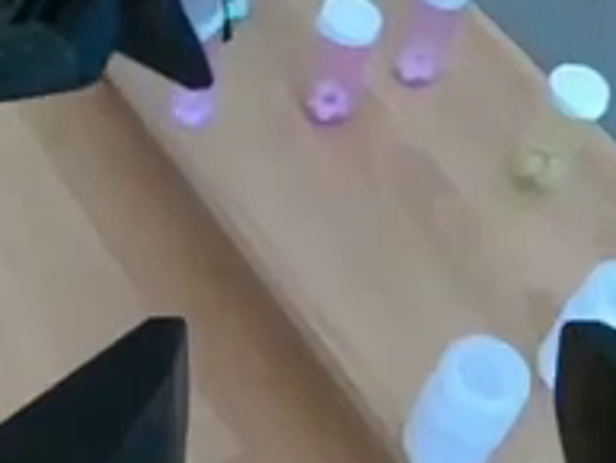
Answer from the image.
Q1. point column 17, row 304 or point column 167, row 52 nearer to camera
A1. point column 167, row 52

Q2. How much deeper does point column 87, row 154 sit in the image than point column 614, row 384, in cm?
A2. roughly 43.1 cm

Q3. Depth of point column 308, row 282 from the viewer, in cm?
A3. roughly 44.6 cm

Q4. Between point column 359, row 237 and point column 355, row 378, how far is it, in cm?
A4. roughly 7.0 cm

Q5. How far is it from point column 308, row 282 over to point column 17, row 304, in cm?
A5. roughly 13.4 cm

